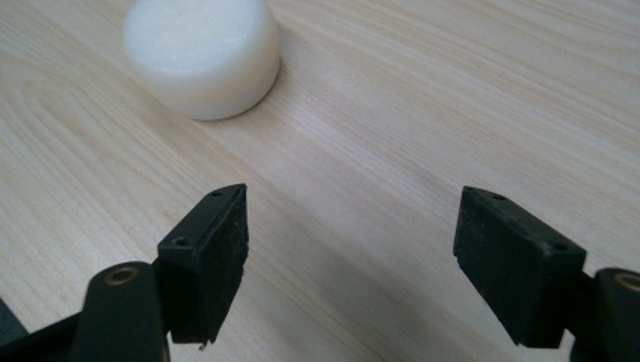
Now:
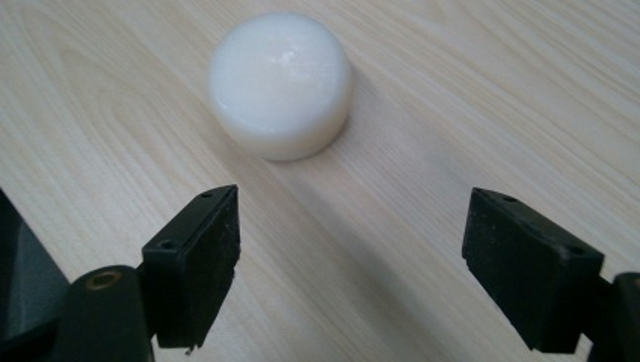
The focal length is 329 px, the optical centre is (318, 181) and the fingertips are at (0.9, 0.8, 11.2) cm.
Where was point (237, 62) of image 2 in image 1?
[150, 15]
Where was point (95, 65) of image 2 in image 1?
[22, 61]
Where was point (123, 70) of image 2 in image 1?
[50, 61]
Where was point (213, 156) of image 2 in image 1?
[147, 128]
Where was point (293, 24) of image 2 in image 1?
out of view
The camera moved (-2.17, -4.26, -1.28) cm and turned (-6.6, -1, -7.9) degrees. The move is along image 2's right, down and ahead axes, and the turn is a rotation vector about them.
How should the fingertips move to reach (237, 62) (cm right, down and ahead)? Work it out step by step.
Same point in image 1: (150, 15)
Lens distortion: small
Corrected for the turn = (150, 15) rotated by (6.6, 1, 7.9) degrees = (174, -57)
Shift in y = -57 - 62 = -119 px
Pixels from centre = -57 - 181 = -238 px
Depth = (focal length × move down - pixels from centre × move ahead) / shift = (329 × (-4.26) - (-238) × (-1.28)) / (-119) = (-1401.54 - 304.64) / (-119) = -1706.18 / (-119) = 14.3 cm
Right of the camera = (x - centre x) × depth / focal length = (237 - 318) × 14.3 / 329 = -3.5 cm
Down from the camera = (y - centre y) × depth / focal length = (62 - 181) × 14.3 / 329 = -5.2 cm
Offset = (right, down, depth) - fingertips = (-3.5, -5.2, 14.3) - (0.9, 0.8, 11.2) = (-4.4, -6.0, 3.1) cm
Between the fingers? no
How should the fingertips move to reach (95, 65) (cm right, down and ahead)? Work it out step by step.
Same point in image 1: (22, 61)
Lens distortion: small
Corrected for the turn = (22, 61) rotated by (6.6, 1, 7.9) degrees = (38, -24)
Shift in y = -24 - 65 = -89 px
Pixels from centre = -24 - 181 = -205 px
Depth = (focal length × move down - pixels from centre × move ahead) / shift = (329 × (-4.26) - (-205) × (-1.28)) / (-89) = (-1401.54 - 262.4) / (-89) = -1663.94 / (-89) = 18.7 cm
Right of the camera ≈ -12.8 cm
Down from the camera ≈ -6.7 cm
Offset = (right, down, depth) - fingertips = (-12.8, -6.7, 18.7) - (0.9, 0.8, 11.2) = (-13.7, -7.5, 7.5) cm
Between the fingers? no
